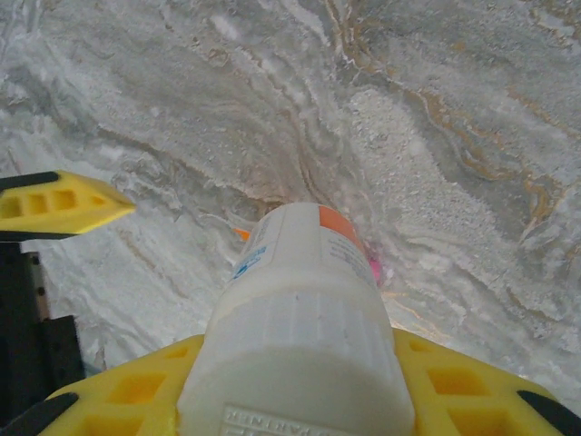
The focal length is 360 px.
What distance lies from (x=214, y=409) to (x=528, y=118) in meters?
0.27

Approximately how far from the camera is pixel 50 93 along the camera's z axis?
0.43 meters

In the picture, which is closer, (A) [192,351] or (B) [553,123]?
(A) [192,351]

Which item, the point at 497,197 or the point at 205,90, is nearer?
the point at 497,197

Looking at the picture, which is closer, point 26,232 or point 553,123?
point 26,232

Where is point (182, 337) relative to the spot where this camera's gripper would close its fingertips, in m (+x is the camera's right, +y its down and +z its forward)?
(-0.131, 0.106, 0.326)

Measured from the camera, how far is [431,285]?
0.951 ft

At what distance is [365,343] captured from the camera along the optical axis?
0.199ft

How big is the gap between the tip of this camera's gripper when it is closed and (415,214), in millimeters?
218

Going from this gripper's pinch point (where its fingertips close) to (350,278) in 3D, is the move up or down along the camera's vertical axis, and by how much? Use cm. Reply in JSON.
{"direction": "up", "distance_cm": 2.3}

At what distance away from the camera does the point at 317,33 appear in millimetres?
286

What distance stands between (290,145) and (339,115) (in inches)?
1.97

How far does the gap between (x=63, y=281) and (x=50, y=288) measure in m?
0.04

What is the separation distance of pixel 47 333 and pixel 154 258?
209mm

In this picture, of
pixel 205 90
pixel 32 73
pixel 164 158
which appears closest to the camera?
pixel 205 90

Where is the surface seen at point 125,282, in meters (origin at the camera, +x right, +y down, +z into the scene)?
(-0.207, 0.079, 0.439)

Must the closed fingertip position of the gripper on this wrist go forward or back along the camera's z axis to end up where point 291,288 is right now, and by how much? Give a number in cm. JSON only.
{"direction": "back", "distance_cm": 2.4}

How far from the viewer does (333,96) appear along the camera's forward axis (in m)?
0.29

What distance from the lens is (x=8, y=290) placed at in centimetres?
19.2

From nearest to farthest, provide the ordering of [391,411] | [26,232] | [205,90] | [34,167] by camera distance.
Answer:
[391,411] → [26,232] → [205,90] → [34,167]

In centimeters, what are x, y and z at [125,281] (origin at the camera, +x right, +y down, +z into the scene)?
(-20.7, 7.8, 43.9)

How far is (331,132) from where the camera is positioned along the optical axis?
0.30m

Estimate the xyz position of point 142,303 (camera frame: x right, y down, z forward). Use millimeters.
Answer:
(-183, 105, 435)

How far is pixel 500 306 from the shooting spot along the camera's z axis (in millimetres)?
272

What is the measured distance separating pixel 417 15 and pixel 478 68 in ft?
0.19

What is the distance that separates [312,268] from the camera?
0.246 feet

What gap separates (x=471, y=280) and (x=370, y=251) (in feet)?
0.27
